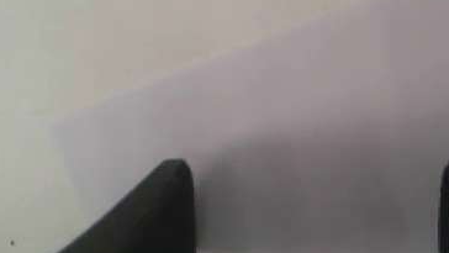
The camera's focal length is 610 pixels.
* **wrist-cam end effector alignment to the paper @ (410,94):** Right 2.1 cm, then up 1.3 cm
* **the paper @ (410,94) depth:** 13.6 cm
